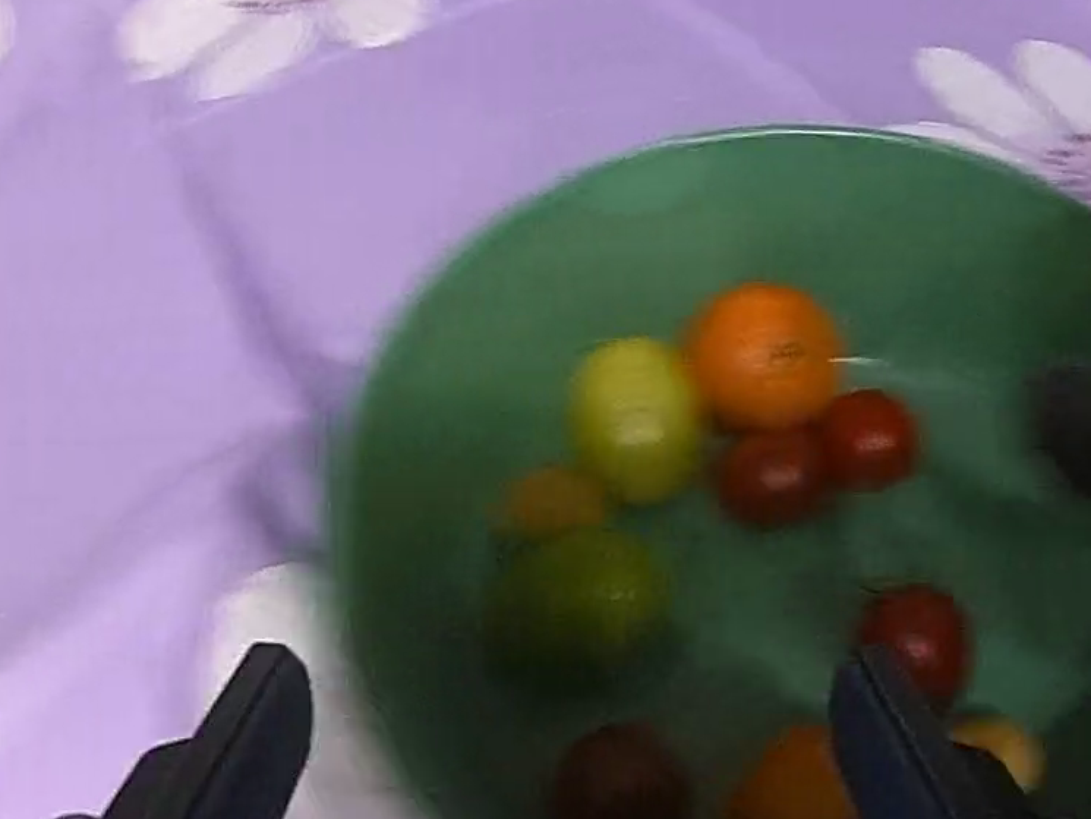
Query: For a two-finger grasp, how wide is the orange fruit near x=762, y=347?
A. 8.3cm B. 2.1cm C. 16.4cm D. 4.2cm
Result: D
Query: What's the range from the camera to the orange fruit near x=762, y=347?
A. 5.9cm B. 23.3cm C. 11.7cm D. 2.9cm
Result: B
